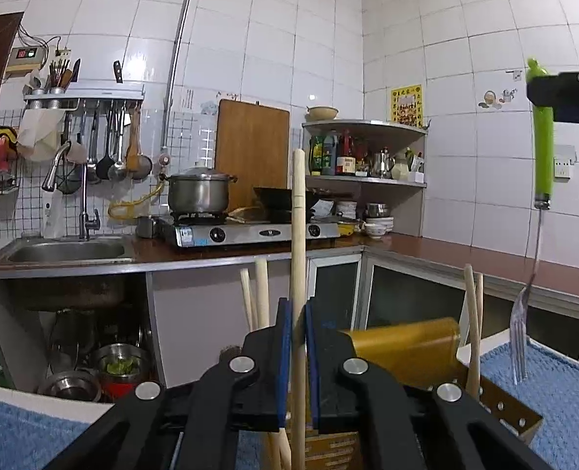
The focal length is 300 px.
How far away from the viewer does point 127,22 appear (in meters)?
1.064

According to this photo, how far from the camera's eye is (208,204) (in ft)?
3.574

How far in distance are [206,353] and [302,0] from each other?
2.127 meters

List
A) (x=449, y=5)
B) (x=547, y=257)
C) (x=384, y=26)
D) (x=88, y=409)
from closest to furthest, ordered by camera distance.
(x=88, y=409), (x=547, y=257), (x=449, y=5), (x=384, y=26)

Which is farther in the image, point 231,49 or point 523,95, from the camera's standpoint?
point 231,49

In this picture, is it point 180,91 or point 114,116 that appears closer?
point 114,116

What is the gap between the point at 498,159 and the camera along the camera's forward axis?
48.73 inches

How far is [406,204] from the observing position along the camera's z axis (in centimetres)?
173.0

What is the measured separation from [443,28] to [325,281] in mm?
1677

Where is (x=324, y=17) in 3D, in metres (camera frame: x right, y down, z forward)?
(0.237, -1.518, 1.701)

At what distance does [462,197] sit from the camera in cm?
143.8

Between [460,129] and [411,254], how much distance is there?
0.845 m

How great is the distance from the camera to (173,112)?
4.282 feet

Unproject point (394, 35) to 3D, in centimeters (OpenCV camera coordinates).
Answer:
(72.4, -139.1, 167.7)

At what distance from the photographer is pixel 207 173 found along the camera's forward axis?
3.541 feet

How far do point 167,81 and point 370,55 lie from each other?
1.457m

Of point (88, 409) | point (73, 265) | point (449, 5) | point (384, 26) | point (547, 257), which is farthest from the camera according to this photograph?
point (384, 26)

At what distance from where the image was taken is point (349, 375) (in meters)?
0.073

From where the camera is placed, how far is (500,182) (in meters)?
1.242

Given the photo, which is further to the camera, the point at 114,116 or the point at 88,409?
the point at 114,116

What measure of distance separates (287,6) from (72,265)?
1.862 m

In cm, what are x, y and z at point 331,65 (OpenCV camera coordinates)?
(27.8, -113.7, 179.3)

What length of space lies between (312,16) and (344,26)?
29.7 cm
